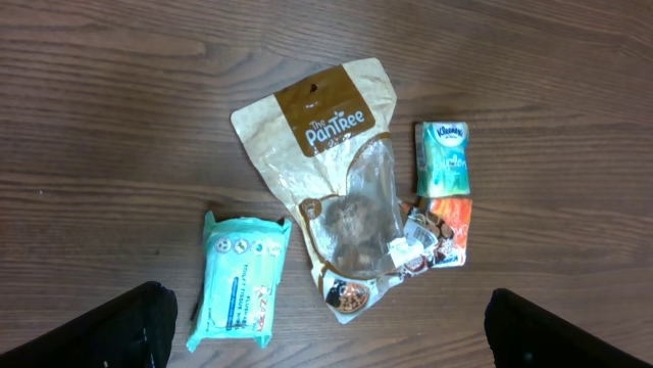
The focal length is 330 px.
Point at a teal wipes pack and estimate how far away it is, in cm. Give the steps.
Position in the image: (246, 241)
Endpoints: (231, 337), (249, 218)
Apparent span = √((249 − 231)² + (337 − 218)²) = 120 px
True span ≈ 10.8 cm
Distance = focal length × true span ÷ apparent span = 330 × 10.8 ÷ 120 = 29.7 cm
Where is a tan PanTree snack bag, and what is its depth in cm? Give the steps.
Position in the image: (311, 131)
Endpoints: (300, 80), (395, 271)
Apparent span = √((395 − 300)² + (271 − 80)²) = 213 px
True span ≈ 19.4 cm
Distance = focal length × true span ÷ apparent span = 330 × 19.4 ÷ 213 = 30.1 cm
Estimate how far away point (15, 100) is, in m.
0.250
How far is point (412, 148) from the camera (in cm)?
35.0
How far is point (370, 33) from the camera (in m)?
0.319
